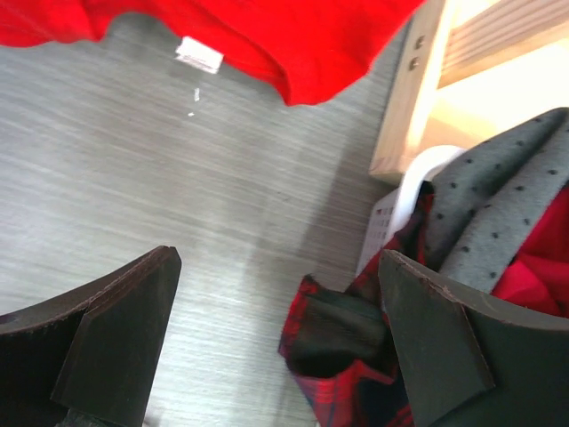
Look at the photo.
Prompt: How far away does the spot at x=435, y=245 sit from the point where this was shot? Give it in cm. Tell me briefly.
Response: The depth of the spot at x=435, y=245 is 22 cm.

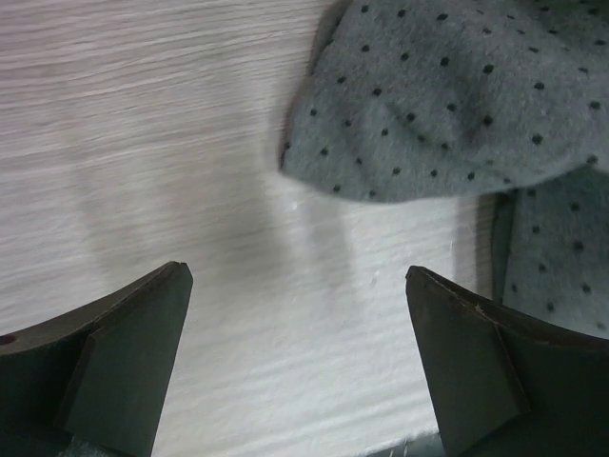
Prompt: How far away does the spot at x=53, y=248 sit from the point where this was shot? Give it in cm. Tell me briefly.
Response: The depth of the spot at x=53, y=248 is 21 cm.

